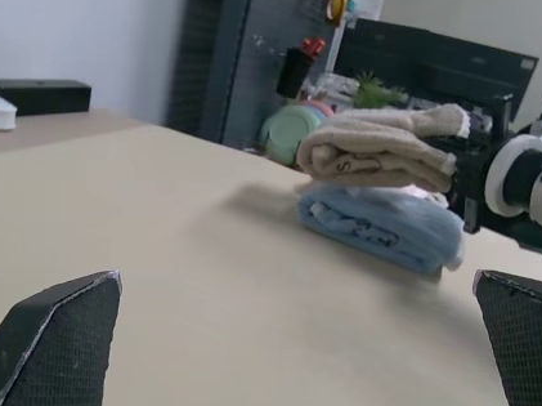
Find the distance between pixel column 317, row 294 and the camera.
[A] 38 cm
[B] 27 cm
[A]
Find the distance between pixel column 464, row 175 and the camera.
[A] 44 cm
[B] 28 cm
[A]
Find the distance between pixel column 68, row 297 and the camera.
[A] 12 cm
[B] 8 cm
[B]
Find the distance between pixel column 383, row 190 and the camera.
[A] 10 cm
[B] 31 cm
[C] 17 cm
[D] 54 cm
[D]
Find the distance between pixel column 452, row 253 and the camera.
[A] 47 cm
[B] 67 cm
[A]
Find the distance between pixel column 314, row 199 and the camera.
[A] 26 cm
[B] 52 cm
[B]
